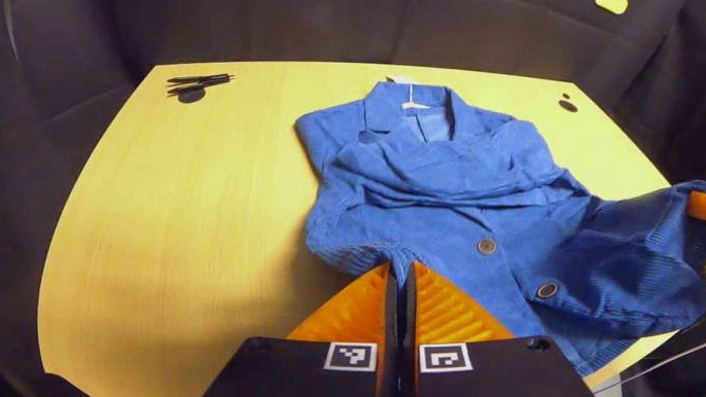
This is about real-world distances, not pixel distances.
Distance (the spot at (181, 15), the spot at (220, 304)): 58.3 cm
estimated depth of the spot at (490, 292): 33.6 cm
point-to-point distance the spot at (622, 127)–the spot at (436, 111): 93.8 cm
